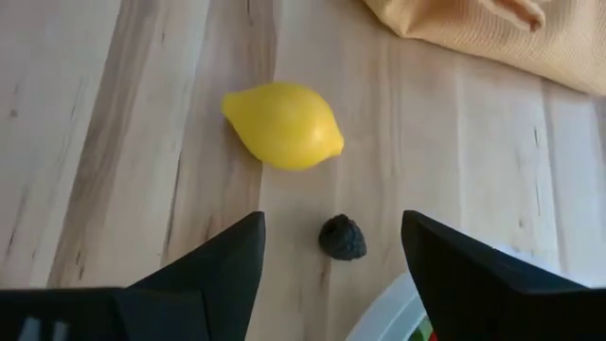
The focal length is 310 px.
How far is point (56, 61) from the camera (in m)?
0.152
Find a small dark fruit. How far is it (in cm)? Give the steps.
Position in the image: (341, 238)
Edges: (330, 219), (351, 260)
Size in pixels = √((351 − 330)² + (260 − 219)²) = 46 px
Actual size ≈ 2.4 cm
Depth = focal length × actual size / size in pixels = 310 × 2.4 / 46 = 16.2 cm
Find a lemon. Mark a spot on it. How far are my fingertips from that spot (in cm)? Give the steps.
Where the fingertips would meet: pixel (338, 225), depth ≈ 10.9 cm
Lemon: pixel (282, 124), depth ≈ 14.3 cm
Ahead = object depth − fingertip depth = 14.3 − 10.9 = 3.4 cm
Right of the fingertips ≈ -2.2 cm
Down from the fingertips ≈ -4.1 cm
Straight-line distance = √(ahead² + right² + down²) = √(3.4² + (-2.2)² + (-4.1)²) = 5.8 cm
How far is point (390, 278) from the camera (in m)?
0.181
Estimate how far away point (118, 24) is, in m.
0.165
